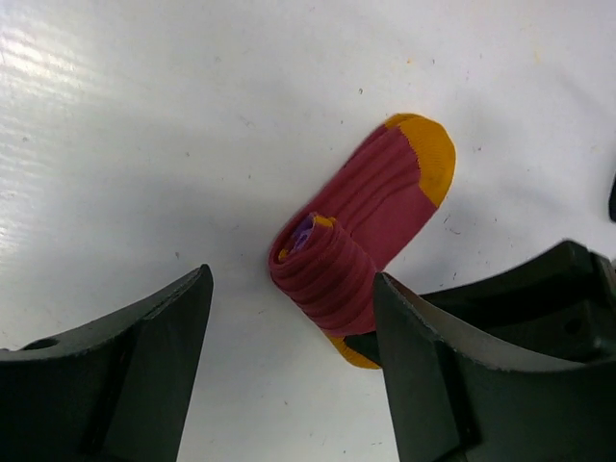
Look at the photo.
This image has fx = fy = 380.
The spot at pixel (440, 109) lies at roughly 10.3 in from the camera.
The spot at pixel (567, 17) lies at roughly 12.3 in from the camera.
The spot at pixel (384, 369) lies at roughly 5.0 in from the camera.
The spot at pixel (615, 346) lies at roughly 5.5 in from the camera.
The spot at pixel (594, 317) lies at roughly 5.8 in from the camera.
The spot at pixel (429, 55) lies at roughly 9.8 in from the camera.
